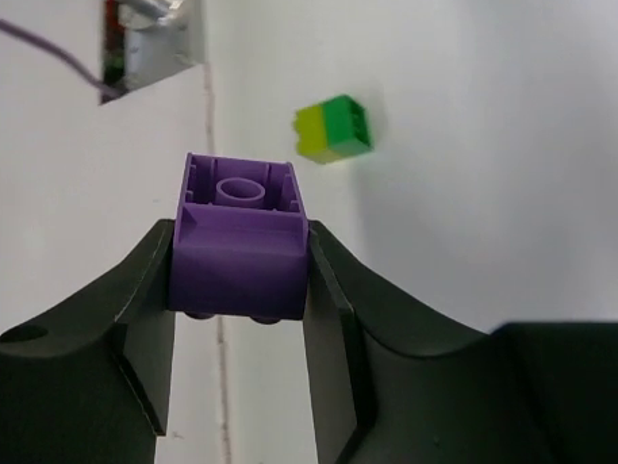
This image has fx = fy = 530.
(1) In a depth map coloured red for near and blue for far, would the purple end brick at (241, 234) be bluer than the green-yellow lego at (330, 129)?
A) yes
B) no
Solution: B
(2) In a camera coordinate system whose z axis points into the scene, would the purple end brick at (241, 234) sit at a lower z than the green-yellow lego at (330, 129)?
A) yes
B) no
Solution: A
